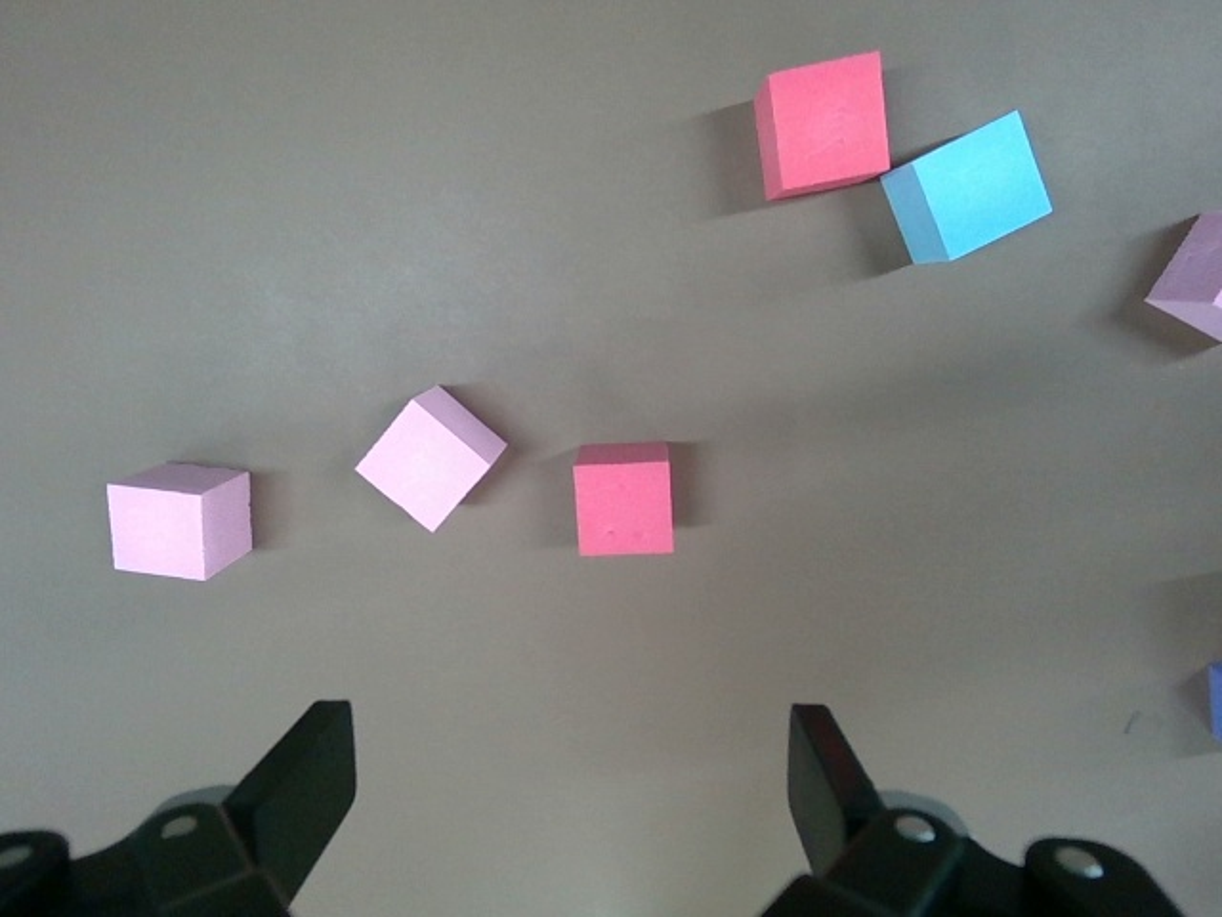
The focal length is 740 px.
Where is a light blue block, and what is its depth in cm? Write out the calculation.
Location: (969, 191)
Endpoints: (945, 144), (992, 240)
Size in pixels = √((992 - 945)² + (240 - 144)²) = 107 px
Real size ≈ 5.9 cm
Depth = focal length × real size / size in pixels = 740 × 5.9 / 107 = 40.8 cm
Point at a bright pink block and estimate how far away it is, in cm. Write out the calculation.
Location: (621, 478)
Endpoints: (576, 500), (671, 497)
Size in pixels = √((671 - 576)² + (500 - 497)²) = 95 px
Real size ≈ 5.9 cm
Depth = focal length × real size / size in pixels = 740 × 5.9 / 95 = 46.0 cm
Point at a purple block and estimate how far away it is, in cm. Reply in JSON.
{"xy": [1186, 291], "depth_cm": 44.3}
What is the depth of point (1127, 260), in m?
0.47
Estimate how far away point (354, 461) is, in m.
0.53
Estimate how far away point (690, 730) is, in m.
0.57
